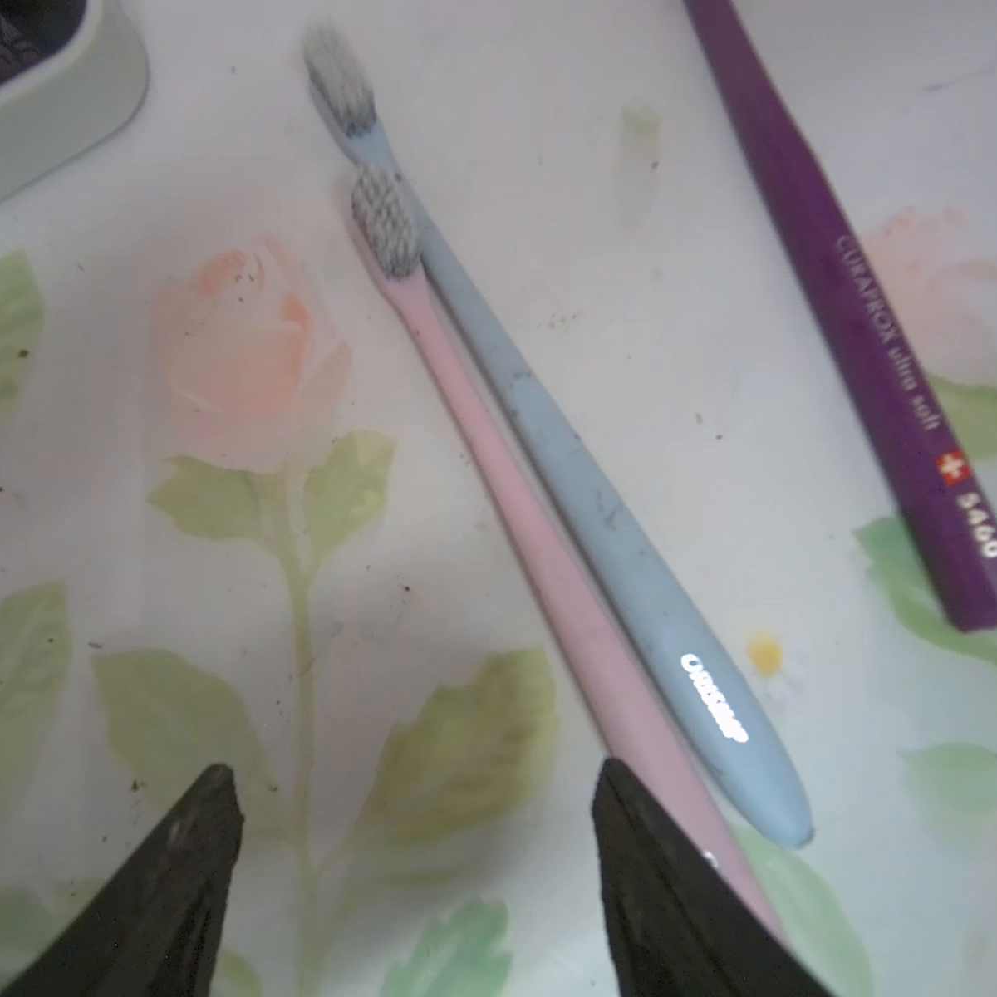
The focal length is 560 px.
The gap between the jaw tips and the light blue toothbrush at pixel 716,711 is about 6.4cm.
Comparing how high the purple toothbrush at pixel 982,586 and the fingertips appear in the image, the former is higher.
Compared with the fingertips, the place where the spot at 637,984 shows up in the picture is lower.
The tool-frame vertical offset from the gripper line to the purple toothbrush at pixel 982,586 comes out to 1.9cm up.
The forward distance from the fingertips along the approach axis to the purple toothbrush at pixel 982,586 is 3.0cm.
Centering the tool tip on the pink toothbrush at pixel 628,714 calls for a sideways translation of 4.4cm right.
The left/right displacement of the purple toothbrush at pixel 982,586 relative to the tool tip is 11.4cm right.
